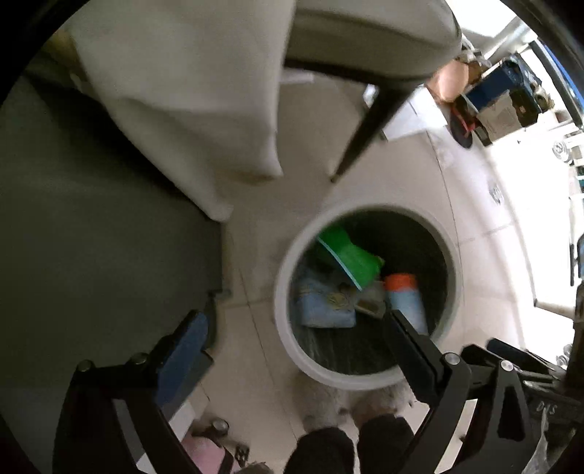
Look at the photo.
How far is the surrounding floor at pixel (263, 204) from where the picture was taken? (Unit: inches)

I'd say 20.7 inches.

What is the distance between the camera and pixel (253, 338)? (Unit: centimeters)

That's 52.6 centimeters.

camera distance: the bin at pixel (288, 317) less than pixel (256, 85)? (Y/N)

N

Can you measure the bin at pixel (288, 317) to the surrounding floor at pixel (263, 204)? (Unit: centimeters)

The distance is about 32.4 centimeters.

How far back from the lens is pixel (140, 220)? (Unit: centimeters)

Somewhere near 21.5 centimeters.

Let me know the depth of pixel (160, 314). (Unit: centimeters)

Its depth is about 26.6 centimeters.

